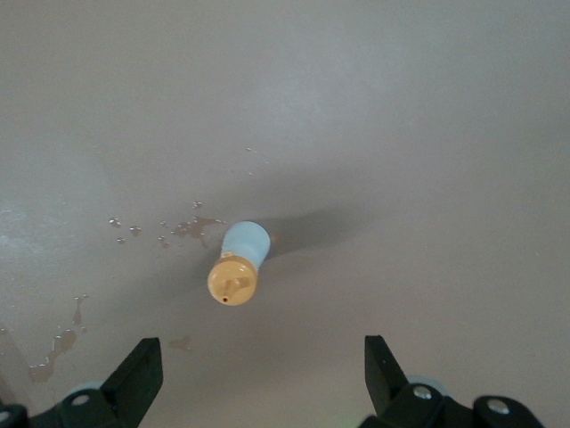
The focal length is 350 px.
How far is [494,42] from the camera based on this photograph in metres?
0.479

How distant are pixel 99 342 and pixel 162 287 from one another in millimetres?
152

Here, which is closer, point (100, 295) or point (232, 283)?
point (232, 283)

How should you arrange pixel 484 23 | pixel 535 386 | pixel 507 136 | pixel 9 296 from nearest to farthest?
1. pixel 484 23
2. pixel 507 136
3. pixel 9 296
4. pixel 535 386

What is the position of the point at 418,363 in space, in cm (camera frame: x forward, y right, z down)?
(58.3, 22.3, 25.2)

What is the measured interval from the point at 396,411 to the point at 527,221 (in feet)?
1.830

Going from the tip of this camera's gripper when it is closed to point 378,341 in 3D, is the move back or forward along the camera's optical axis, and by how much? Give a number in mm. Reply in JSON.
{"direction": "back", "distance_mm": 23}

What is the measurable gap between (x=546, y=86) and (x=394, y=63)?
224mm

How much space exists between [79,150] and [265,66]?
300 millimetres

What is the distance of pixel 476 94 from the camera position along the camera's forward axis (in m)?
0.493

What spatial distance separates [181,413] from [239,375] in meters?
0.129

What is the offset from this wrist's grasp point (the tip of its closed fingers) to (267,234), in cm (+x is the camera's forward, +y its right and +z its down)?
(37.1, -1.9, -3.0)

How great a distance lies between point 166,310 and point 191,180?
21.9cm

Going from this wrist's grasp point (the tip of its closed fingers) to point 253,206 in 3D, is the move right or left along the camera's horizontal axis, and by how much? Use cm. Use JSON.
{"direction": "left", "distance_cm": 4.1}

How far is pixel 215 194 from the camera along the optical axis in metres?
0.521

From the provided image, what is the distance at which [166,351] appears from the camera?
575 millimetres

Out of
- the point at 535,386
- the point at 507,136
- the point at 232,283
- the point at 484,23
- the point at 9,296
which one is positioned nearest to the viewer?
the point at 232,283

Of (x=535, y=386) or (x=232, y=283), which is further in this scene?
(x=535, y=386)

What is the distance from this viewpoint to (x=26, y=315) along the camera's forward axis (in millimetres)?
559

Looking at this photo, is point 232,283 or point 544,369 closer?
point 232,283

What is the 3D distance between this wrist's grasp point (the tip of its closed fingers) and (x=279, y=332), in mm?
426

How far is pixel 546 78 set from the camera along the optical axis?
489 mm

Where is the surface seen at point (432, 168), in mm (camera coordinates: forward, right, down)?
(515, 218, -70)

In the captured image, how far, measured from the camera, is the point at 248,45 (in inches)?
18.80

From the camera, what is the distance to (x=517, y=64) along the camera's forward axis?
0.485m

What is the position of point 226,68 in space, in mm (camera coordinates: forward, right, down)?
(484, -85, -207)

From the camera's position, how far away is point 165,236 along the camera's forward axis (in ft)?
1.752
